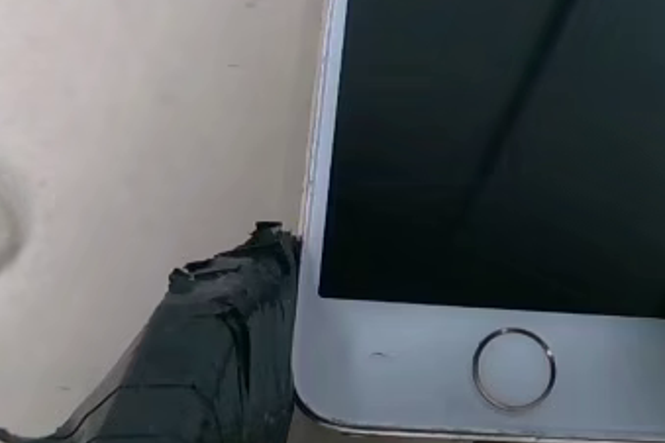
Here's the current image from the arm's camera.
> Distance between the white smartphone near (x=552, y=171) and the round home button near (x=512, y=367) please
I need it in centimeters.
About 2.7 centimeters.
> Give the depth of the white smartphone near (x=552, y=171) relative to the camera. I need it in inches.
About 4.2 inches.
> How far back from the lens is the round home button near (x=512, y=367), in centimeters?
About 9.5 centimeters.
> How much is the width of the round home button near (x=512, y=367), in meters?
About 0.010 meters.
